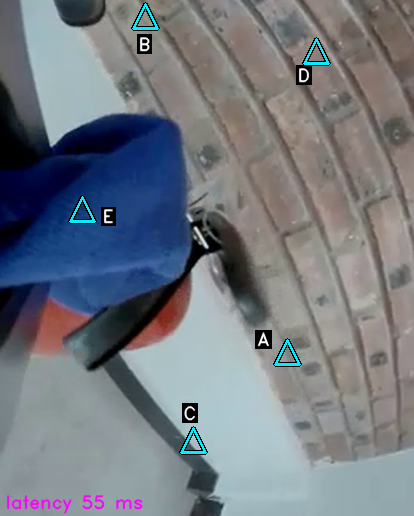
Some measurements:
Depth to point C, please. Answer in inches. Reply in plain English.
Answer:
It's about 22.6 inches away.
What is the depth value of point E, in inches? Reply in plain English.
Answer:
It's about 2.2 inches away.
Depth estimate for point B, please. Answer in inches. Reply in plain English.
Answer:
10.0 inches or so.
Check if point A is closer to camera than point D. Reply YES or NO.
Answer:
NO
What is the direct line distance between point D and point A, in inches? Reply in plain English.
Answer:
approx 19.1 inches
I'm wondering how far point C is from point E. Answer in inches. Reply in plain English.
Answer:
Close to 28.3 inches.
